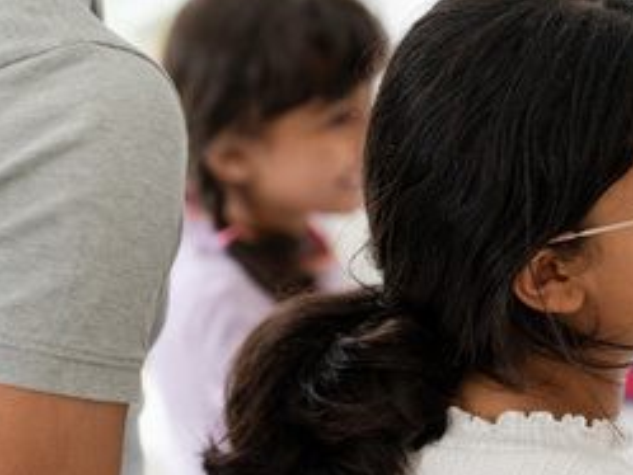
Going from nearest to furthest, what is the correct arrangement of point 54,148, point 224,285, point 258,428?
point 54,148, point 258,428, point 224,285

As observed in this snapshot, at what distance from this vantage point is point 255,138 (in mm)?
1937

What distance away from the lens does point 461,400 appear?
1210 mm

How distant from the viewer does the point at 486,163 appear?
113 cm

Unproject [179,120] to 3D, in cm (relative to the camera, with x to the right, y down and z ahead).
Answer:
(-8, -7, 110)

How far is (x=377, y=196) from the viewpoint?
47.4 inches

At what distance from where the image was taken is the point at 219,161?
76.5 inches

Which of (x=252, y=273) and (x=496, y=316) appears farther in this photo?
(x=252, y=273)

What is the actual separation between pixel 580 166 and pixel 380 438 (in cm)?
22

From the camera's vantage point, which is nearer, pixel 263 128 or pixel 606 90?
pixel 606 90

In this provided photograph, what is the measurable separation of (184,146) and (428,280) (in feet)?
0.65

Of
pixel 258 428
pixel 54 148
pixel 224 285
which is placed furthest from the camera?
pixel 224 285

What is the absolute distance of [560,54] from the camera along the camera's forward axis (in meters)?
1.14

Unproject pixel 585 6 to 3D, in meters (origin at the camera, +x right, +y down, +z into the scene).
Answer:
(0.17, -0.15, 1.16)

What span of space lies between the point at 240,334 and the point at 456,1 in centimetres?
71

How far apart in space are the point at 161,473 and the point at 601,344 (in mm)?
1729

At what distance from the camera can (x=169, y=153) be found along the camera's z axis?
108 centimetres

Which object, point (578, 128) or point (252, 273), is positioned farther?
point (252, 273)

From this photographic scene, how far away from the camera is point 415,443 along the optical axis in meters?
1.19

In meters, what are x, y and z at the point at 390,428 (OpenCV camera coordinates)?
(0.05, 0.12, 1.18)

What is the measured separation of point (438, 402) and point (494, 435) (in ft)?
0.15

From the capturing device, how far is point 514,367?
1.20 metres

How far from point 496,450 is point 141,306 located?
26 centimetres
